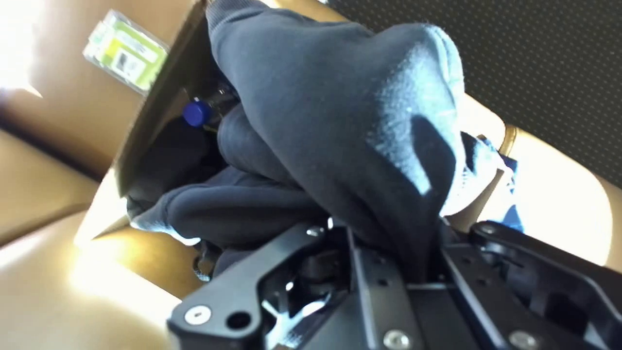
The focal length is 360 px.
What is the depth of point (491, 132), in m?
0.71
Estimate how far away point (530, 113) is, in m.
1.07
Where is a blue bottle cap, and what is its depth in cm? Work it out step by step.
Position in the image: (196, 113)
Edge pixels: (187, 123), (206, 104)
Span in pixels = √((206 - 187)² + (123 - 104)²) = 27 px
Physical span ≈ 3.4 cm
Depth = focal length × physical span / span in pixels = 360 × 3.4 / 27 = 45.3 cm
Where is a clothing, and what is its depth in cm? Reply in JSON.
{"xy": [330, 107], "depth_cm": 11.2}
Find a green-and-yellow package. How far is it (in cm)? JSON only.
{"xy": [129, 53], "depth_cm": 61.0}
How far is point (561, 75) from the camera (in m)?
1.07
